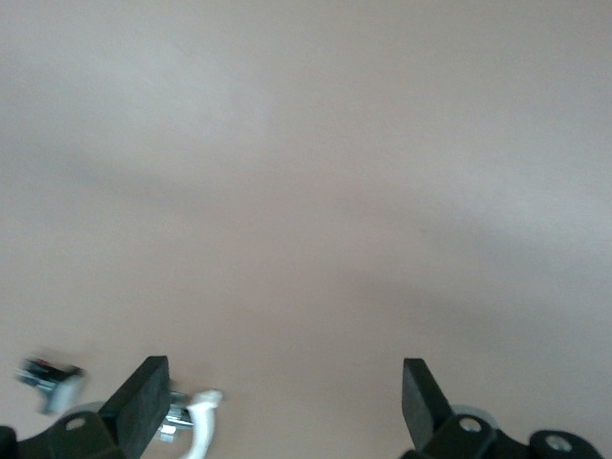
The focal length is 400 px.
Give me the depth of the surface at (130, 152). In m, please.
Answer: I'd estimate 0.423 m.
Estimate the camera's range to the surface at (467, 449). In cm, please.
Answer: About 9.5 cm.
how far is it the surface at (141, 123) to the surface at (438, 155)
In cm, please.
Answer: I'd say 31.2 cm.
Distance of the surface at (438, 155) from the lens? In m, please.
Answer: Close to 0.413 m.
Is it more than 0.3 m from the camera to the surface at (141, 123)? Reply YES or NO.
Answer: YES
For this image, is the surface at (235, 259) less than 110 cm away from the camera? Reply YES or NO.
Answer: YES
